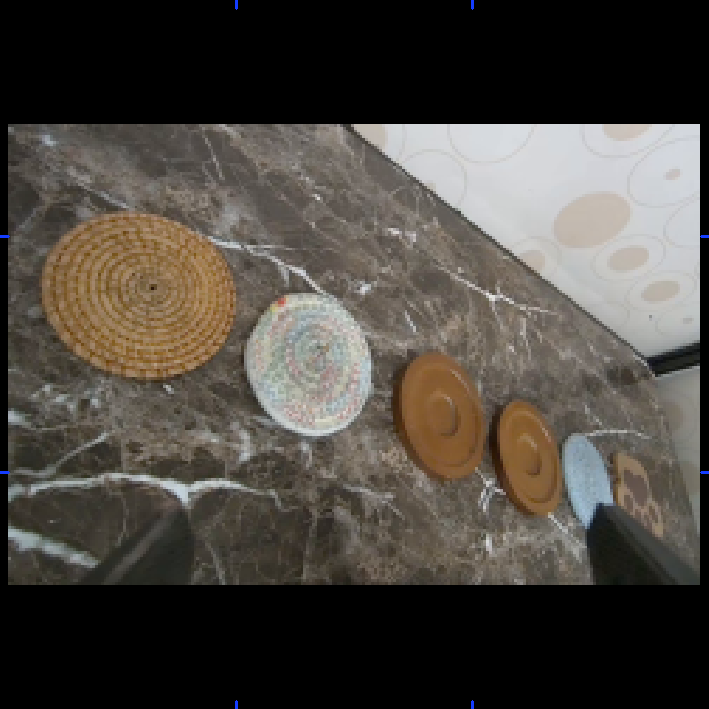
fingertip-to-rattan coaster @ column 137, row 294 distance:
23 cm.
